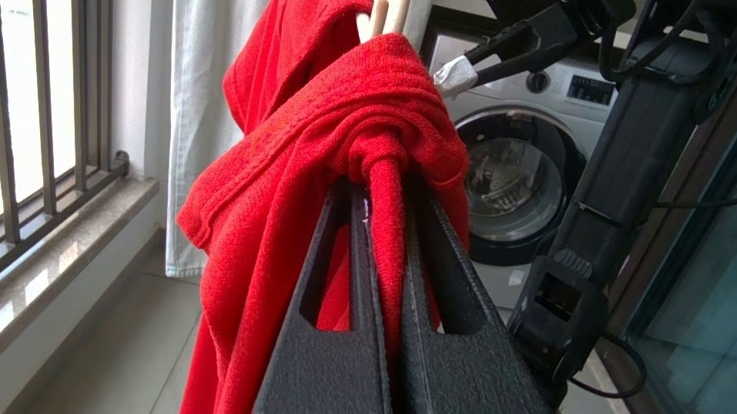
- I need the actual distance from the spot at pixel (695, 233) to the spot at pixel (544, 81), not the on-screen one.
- I get 26.1in.
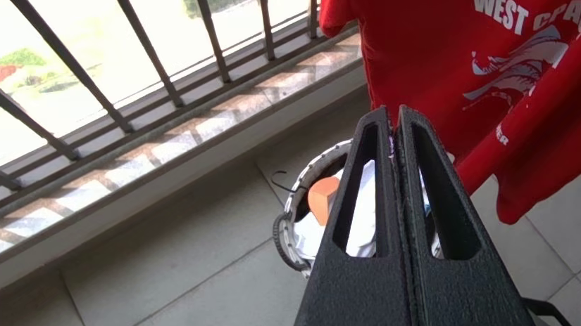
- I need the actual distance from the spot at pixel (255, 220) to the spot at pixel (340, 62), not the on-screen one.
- I get 21.2in.
